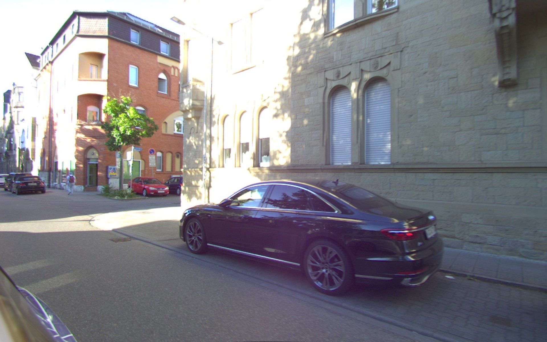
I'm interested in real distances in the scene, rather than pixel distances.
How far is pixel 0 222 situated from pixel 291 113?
1009 centimetres

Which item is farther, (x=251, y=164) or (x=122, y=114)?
(x=122, y=114)

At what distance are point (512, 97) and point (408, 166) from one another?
214cm

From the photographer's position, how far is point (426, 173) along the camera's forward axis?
614cm

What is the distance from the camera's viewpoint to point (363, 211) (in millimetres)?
3709

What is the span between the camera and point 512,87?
206 inches

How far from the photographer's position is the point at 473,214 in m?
5.52

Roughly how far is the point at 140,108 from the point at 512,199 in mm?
27965

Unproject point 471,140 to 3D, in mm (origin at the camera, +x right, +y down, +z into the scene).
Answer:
(3988, -565, 5610)

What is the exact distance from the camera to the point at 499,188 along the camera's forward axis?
210 inches

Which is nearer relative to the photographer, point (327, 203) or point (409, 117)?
point (327, 203)

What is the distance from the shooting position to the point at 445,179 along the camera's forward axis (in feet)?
19.4

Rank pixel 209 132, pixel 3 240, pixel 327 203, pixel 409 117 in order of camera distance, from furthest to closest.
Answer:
pixel 209 132 > pixel 3 240 > pixel 409 117 > pixel 327 203

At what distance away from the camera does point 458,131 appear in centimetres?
578

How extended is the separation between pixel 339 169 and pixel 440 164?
2.30m

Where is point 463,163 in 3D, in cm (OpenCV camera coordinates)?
(390, -14, 571)

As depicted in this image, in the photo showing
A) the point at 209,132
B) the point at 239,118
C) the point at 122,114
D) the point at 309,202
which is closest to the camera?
the point at 309,202

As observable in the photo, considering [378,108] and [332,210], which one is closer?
[332,210]

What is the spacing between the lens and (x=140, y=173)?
1050 inches

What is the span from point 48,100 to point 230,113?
98.0 ft

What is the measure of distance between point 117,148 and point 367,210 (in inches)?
840

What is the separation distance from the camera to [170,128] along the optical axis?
1142 inches

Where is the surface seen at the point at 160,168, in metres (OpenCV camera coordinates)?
(-10.82, -0.15, 28.30)
